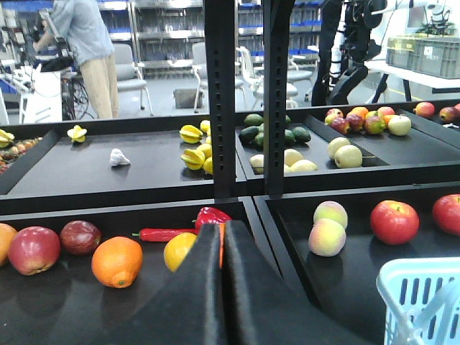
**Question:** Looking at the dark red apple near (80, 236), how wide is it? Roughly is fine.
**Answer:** 0.08 m

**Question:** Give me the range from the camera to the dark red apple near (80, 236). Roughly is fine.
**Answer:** 0.76 m

